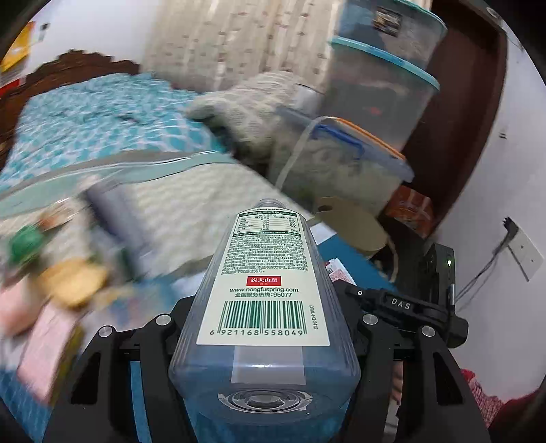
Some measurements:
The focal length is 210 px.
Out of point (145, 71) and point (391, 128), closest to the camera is point (391, 128).
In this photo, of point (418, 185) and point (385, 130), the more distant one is point (418, 185).
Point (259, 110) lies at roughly 25.0 inches from the camera.
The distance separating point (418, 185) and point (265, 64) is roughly 48.6 inches.
